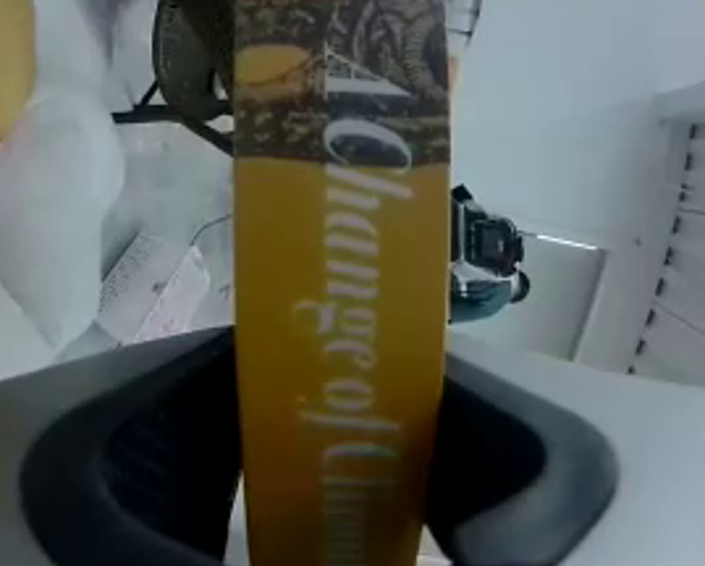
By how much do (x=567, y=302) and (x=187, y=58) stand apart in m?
3.618

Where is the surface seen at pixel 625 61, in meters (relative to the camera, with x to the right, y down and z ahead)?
(2.323, -1.616, 2.617)

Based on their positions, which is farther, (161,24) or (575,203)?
(575,203)

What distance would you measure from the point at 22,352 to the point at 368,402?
23.36 inches

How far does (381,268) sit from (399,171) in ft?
0.061

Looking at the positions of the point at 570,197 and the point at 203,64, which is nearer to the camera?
the point at 203,64

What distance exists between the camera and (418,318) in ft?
0.266

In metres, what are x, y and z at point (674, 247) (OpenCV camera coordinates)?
(2.702, -0.098, 2.986)

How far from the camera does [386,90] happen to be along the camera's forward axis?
0.067 metres

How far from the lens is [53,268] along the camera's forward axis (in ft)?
1.585

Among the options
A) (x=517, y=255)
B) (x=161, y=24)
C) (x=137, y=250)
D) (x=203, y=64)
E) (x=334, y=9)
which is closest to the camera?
(x=334, y=9)

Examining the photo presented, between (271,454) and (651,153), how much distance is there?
12.684 feet

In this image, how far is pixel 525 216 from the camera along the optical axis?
313.6cm

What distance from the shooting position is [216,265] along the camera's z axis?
2124 millimetres

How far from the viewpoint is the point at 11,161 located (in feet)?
1.390

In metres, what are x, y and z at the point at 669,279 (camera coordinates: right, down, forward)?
(2.649, 0.153, 3.044)

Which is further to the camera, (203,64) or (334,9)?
(203,64)

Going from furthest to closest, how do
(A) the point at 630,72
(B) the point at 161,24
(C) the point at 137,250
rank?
(A) the point at 630,72 > (C) the point at 137,250 > (B) the point at 161,24

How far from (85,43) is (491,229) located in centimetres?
177.3

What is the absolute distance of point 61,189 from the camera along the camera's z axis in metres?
0.489

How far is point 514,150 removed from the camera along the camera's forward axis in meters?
2.955

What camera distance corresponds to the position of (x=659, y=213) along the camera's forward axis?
9.886 ft

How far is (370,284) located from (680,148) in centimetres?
402.5
